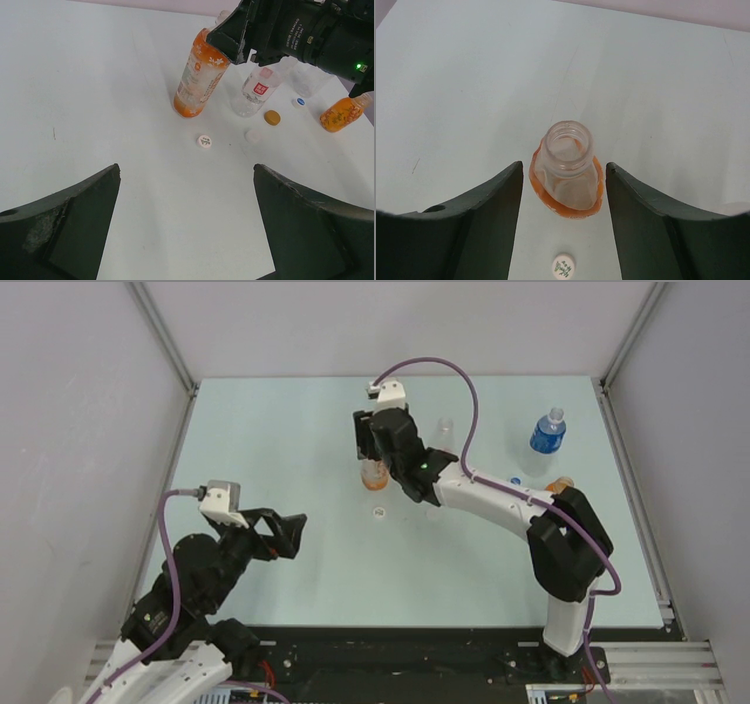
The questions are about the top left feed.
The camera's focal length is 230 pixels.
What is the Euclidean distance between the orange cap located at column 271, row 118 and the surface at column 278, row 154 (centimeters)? 9.5 centimeters
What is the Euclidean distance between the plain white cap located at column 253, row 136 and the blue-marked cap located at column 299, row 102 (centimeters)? 20.9 centimeters
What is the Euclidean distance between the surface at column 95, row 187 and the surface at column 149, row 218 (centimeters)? 27.7 centimeters
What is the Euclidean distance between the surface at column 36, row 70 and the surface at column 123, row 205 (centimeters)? 31.5 centimeters
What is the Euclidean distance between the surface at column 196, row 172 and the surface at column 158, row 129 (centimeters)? 11.3 centimeters
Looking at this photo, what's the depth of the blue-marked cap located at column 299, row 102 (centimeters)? 61.8 centimeters
